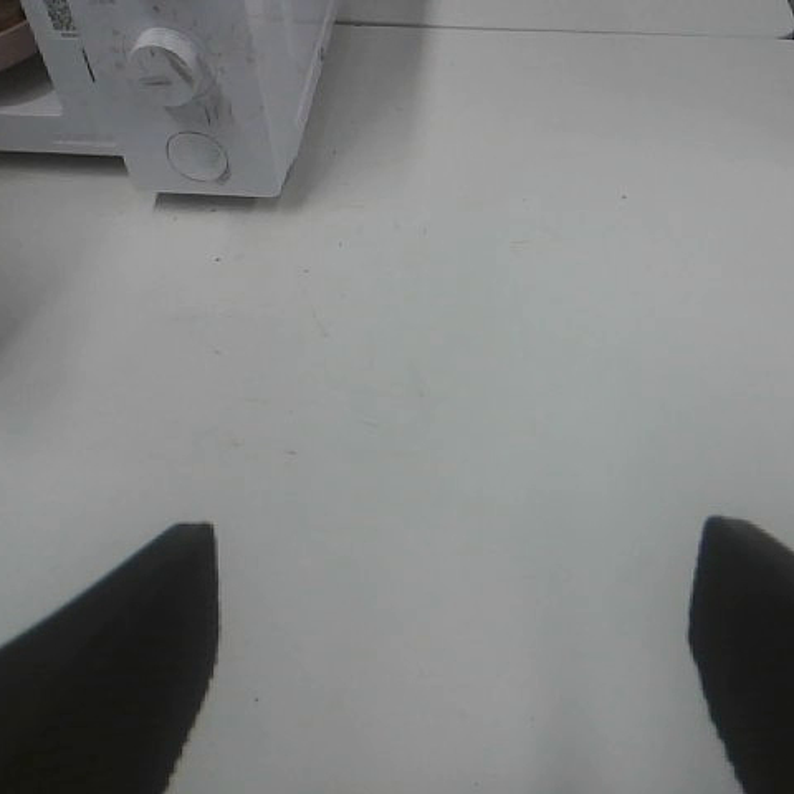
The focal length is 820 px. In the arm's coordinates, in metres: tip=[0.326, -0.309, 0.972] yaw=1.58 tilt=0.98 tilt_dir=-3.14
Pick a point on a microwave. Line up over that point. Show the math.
Microwave: pixel (242, 83)
Spot straight below the gripper: below the picture
Gap right in the picture ≈ -0.109 m
Gap up in the picture ≈ 0.348 m
Picture right, in the arm's axes = (cos(yaw), sin(yaw)) = (cos(1.58), sin(1.58)) = (-0.009, 1.000)
Picture up, in the arm's axes = (-sin(yaw), cos(yaw)) = (-1.000, -0.009)
Move = gap right × picture right + gap up × picture up = -0.109 × (-0.009, 1.000) + 0.348 × (-1.000, -0.009) = (-0.347, -0.112) m
New position = tip + move = (0.326, -0.309) + (-0.347, -0.112) = (-0.021, -0.421) m
Length of the move = √((-0.347)² + (-0.112)²) = 0.365 m
Lined up to begin with (within 0.02 m)? 0.365 ≥ 0.02, so no
